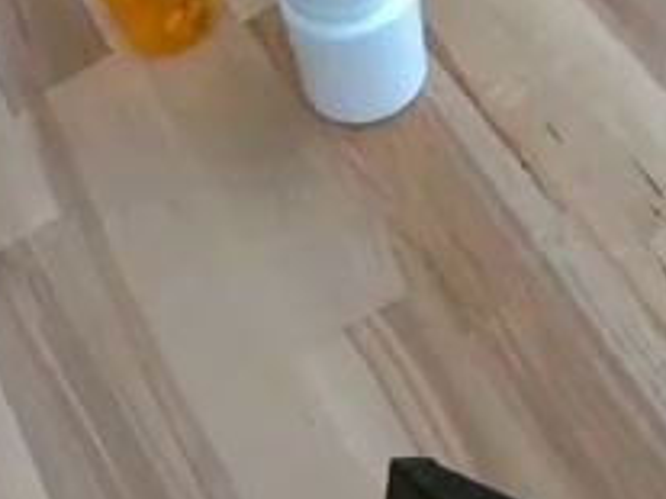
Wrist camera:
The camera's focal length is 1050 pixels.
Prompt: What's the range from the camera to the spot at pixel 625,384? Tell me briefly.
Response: The spot at pixel 625,384 sits 309 mm from the camera.

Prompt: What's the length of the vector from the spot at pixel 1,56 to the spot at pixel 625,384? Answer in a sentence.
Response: The spot at pixel 1,56 and the spot at pixel 625,384 sit about 244 mm from each other.

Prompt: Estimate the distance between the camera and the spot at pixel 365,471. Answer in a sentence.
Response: From the viewpoint of this photo, the spot at pixel 365,471 is 307 mm away.

